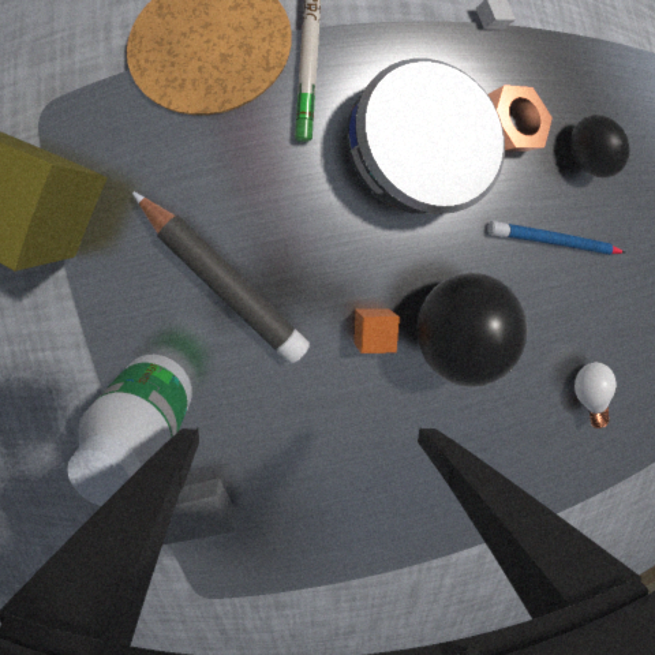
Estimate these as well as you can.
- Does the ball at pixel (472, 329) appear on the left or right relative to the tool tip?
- It's right for the ball at pixel (472, 329).
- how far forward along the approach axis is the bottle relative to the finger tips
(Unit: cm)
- Close to 1.1 centimetres.
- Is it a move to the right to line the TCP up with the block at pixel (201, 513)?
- no
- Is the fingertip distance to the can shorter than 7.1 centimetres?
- no
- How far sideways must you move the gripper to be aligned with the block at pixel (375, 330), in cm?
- Around 4.1 centimetres right.
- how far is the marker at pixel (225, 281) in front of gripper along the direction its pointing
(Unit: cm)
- About 6.7 centimetres, forward only.
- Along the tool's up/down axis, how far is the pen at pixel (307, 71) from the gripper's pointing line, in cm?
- Offset is 17.3 centimetres up.
